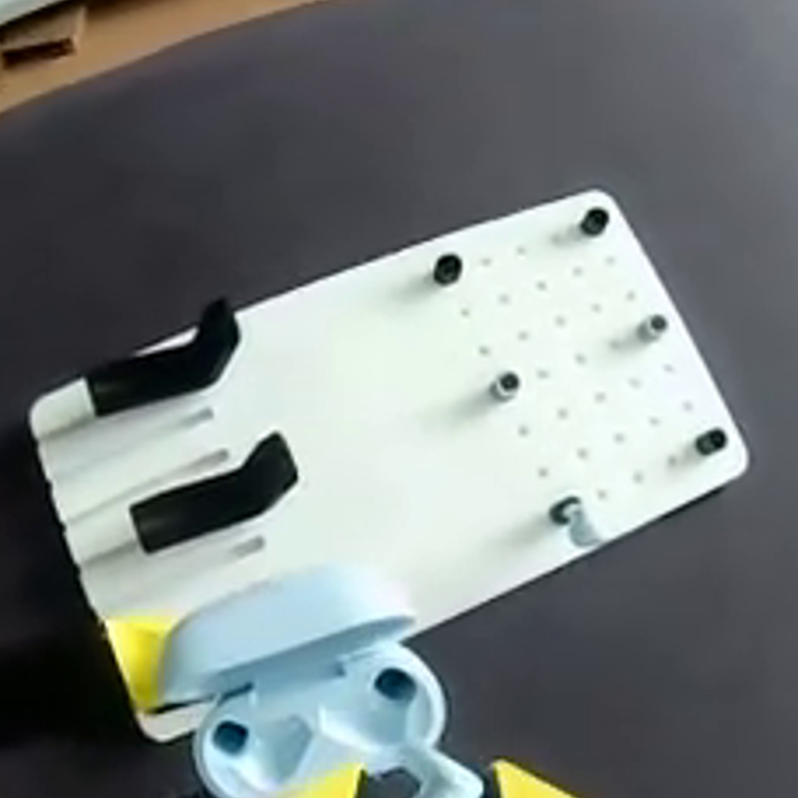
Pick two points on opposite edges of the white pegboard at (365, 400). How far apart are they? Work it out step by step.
Physical span ≈ 15.7 cm
Edge pixels: (316, 284), (455, 613)
Span in the image = √((455 − 316)² + (613 − 284)²) = 357 px
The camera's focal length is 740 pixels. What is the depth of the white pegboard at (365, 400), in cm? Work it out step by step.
Distance = focal length × physical span / span in the image = 740 × 15.7 / 357 = 32.5 cm
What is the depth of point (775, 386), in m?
0.353
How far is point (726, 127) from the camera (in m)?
0.379
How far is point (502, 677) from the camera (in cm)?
31.0
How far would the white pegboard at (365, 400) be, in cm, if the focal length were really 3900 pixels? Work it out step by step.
Distance = focal length × physical span / span in the image = 3900 × 15.7 / 357 = 171.5 cm
